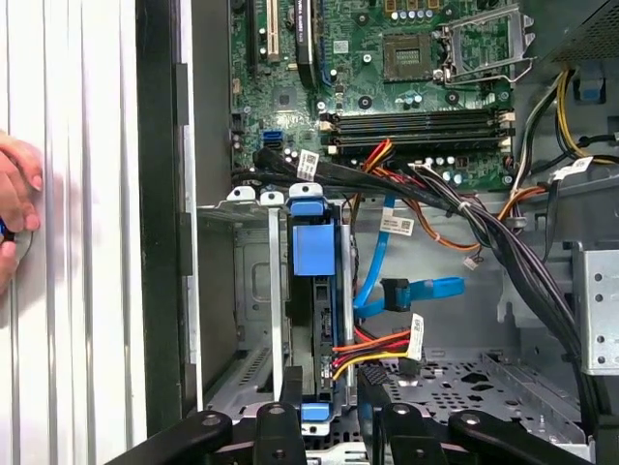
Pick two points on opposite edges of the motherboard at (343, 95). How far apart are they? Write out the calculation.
Physical size ≈ 24.2 cm
Edge pixels: (232, 95), (511, 95)
Apparent size = 511 - 232 = 279 px
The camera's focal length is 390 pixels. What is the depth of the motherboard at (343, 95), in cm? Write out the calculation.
Depth = focal length × physical size / apparent size = 390 × 24.2 / 279 = 33.8 cm
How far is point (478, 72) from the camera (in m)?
0.32
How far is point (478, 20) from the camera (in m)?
0.32
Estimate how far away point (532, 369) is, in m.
0.30
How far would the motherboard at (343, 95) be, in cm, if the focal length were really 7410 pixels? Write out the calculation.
Depth = focal length × physical size / apparent size = 7410 × 24.2 / 279 = 642.7 cm
